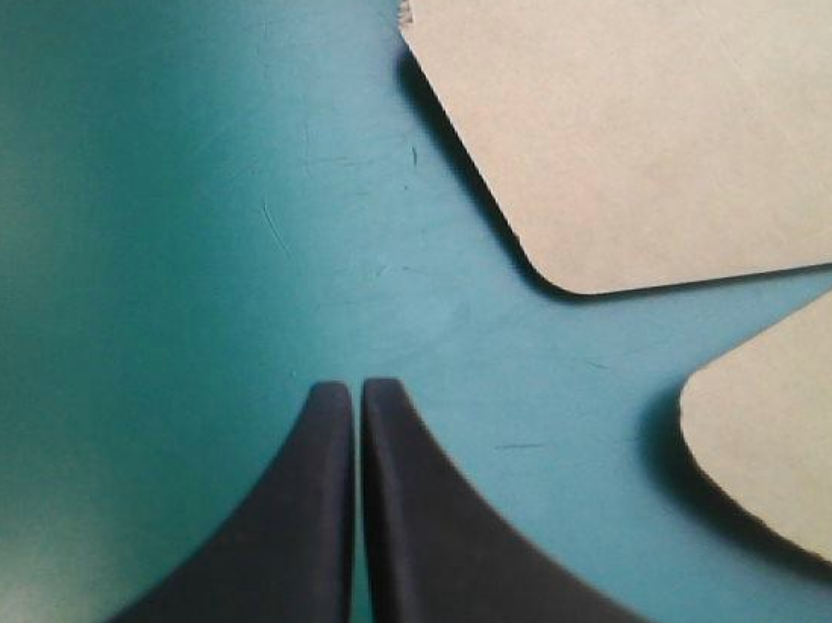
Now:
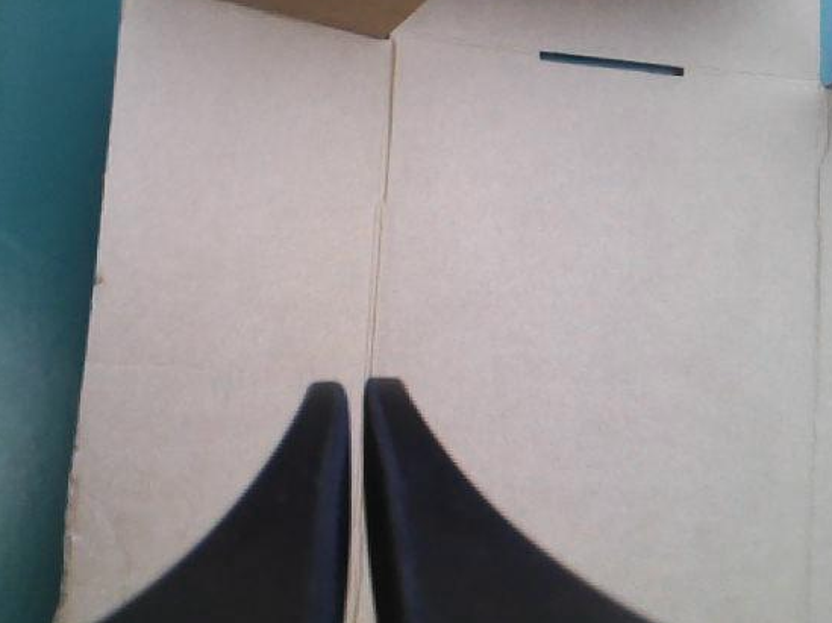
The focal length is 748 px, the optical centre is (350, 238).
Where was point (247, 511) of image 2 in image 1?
on the gripper
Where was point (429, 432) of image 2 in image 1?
on the gripper
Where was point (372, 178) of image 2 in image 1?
out of view
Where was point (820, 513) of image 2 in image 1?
out of view
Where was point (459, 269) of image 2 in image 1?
out of view
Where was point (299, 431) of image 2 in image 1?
on the gripper
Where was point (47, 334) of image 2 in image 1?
out of view
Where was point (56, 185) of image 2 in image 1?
out of view
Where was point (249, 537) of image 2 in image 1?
on the gripper
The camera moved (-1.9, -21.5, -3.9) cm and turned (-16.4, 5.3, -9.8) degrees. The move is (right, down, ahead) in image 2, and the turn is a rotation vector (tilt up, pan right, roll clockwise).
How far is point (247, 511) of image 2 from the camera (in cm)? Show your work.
In image 1: it moves with the camera, so can't triangulate
Depth by eye ~ 8.0 cm
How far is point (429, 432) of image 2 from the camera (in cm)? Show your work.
In image 1: it moves with the camera, so can't triangulate
Depth by eye ~ 9.8 cm
